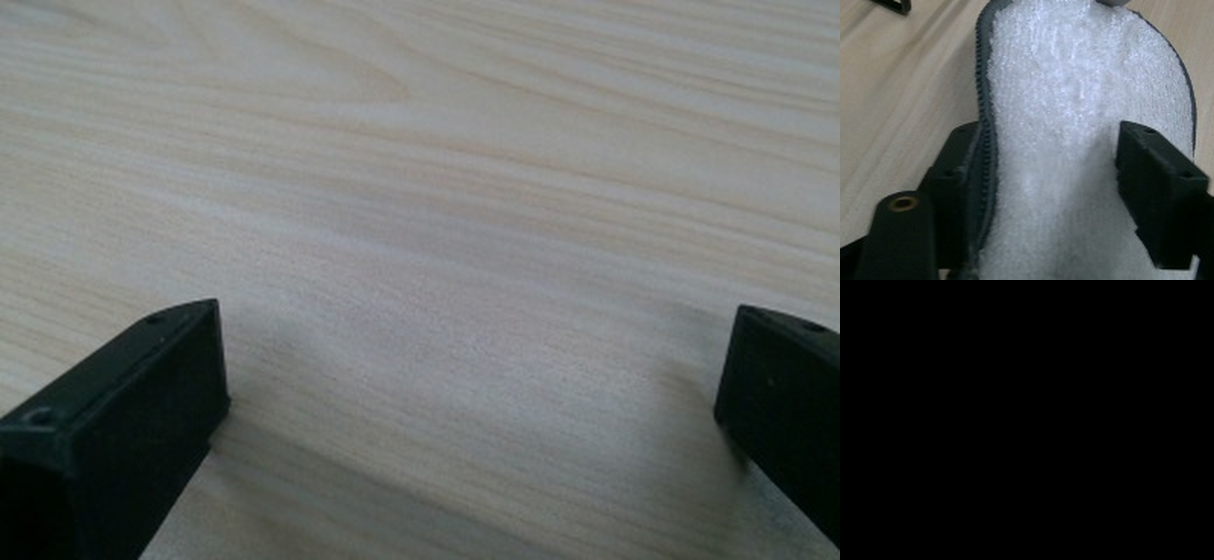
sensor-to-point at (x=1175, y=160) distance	8 cm
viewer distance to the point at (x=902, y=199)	7 cm
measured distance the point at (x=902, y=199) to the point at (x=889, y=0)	11 cm
